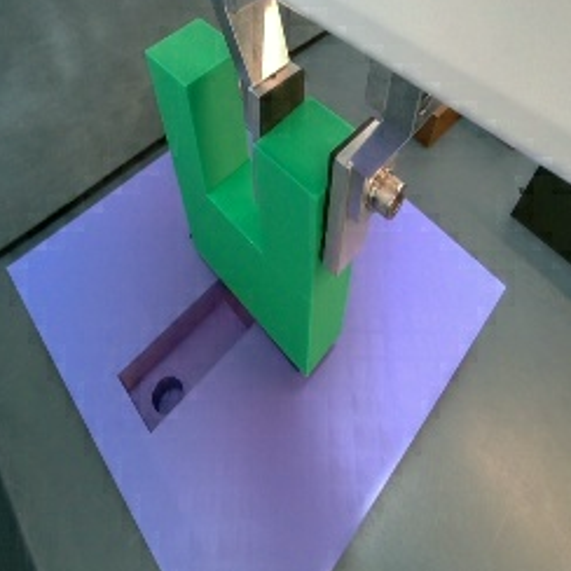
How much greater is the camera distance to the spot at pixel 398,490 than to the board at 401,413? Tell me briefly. by 0.03 m
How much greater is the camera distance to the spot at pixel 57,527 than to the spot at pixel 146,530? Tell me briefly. by 0.05 m
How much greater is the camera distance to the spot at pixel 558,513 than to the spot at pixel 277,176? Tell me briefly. by 0.10 m
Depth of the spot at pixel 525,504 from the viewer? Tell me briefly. Looks like 0.23 m.
